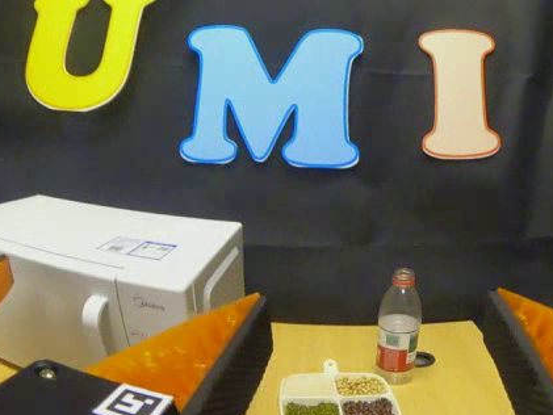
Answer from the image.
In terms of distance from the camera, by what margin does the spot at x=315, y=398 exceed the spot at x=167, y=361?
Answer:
40.8 cm.
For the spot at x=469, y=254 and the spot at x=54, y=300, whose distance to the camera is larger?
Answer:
The spot at x=469, y=254.
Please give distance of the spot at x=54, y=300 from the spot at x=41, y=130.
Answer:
55.4 cm.
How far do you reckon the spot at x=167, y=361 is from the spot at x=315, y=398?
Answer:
48.2 cm.
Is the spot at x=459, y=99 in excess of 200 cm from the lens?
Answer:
No.
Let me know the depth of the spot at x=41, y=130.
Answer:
82.3 cm.
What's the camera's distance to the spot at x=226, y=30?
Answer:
76.4 cm.
